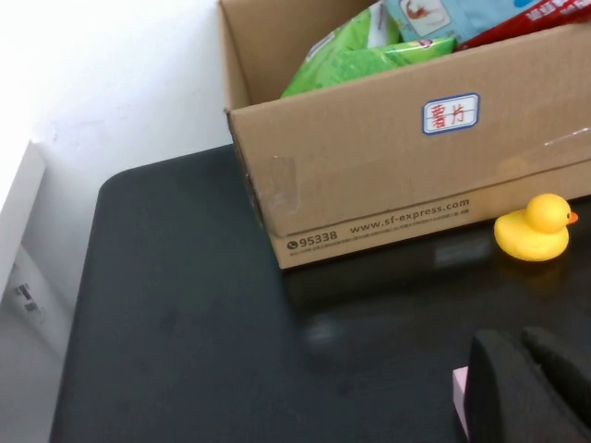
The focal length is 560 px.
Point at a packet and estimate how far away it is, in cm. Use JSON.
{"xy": [475, 22], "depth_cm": 35.6}
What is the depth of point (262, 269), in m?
0.434
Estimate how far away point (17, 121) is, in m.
0.551
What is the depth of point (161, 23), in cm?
51.1
